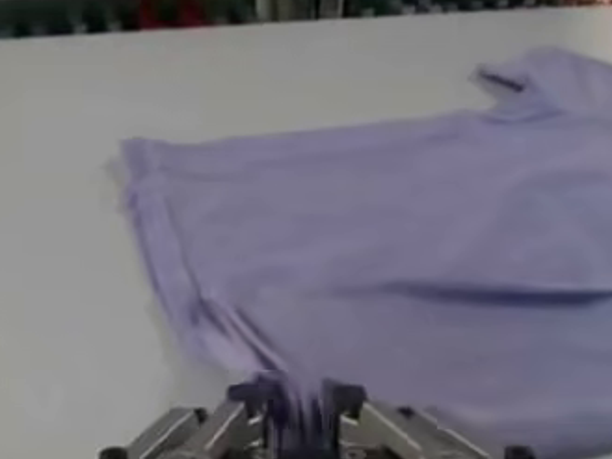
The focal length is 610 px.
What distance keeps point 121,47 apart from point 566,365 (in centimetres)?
48.7

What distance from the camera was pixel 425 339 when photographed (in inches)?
12.37

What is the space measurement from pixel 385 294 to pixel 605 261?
5.67 inches

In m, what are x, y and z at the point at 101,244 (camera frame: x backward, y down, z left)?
(-0.364, 0.009, 0.126)

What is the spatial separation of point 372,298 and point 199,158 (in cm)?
17.9

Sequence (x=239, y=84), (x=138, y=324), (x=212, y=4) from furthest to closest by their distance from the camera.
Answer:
(x=212, y=4) > (x=239, y=84) > (x=138, y=324)

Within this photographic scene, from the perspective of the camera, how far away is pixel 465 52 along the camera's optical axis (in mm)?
644

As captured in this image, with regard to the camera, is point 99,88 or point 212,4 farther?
point 212,4

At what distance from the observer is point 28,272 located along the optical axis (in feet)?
1.112

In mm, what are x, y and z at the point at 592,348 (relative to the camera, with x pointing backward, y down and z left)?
(-323, 61, -146)

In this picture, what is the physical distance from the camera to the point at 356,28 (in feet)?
2.218

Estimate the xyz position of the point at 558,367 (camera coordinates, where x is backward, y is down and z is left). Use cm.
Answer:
(-31.0, 6.8, -12.4)

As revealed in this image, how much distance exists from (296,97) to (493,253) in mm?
242

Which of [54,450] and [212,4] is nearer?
[54,450]

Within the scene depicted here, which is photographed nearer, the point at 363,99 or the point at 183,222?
the point at 183,222

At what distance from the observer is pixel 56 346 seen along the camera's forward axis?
0.978 feet

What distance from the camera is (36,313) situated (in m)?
0.315

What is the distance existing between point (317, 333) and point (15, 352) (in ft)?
0.496

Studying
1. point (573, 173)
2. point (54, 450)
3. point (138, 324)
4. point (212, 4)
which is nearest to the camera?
point (54, 450)

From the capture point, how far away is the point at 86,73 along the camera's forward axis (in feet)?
1.789

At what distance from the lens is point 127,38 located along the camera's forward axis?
610 millimetres

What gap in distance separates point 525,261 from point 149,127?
0.294 m

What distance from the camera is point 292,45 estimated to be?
0.627 meters
